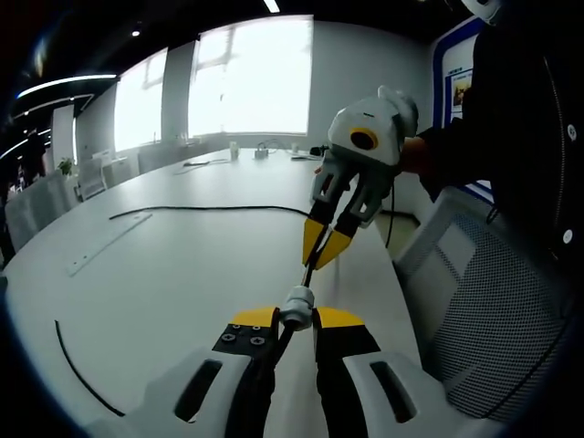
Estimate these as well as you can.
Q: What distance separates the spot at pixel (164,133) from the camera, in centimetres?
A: About 237.5 cm
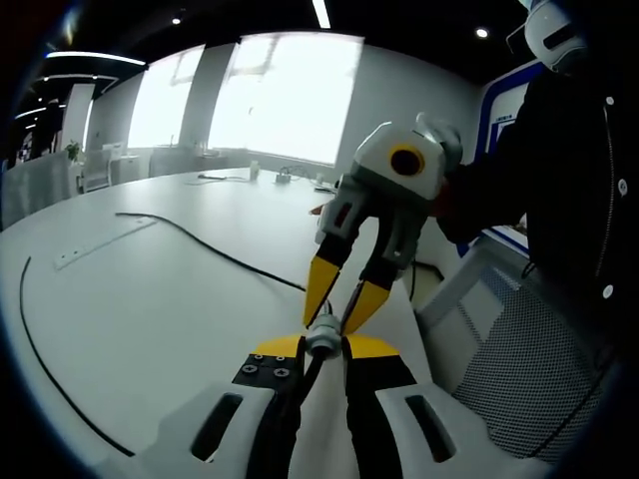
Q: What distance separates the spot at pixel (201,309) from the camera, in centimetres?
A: About 21.5 cm
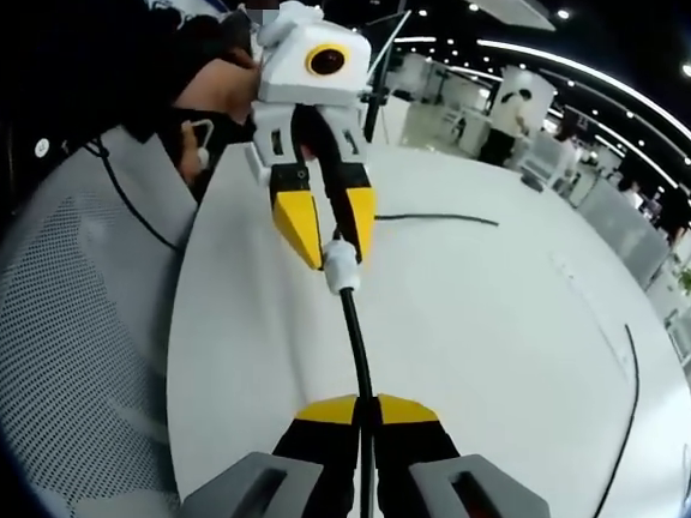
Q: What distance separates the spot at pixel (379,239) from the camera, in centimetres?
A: About 31.5 cm
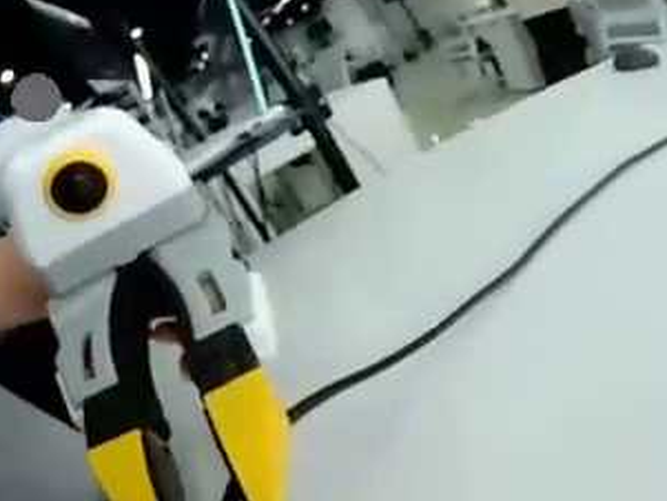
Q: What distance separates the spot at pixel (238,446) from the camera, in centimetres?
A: About 12.1 cm
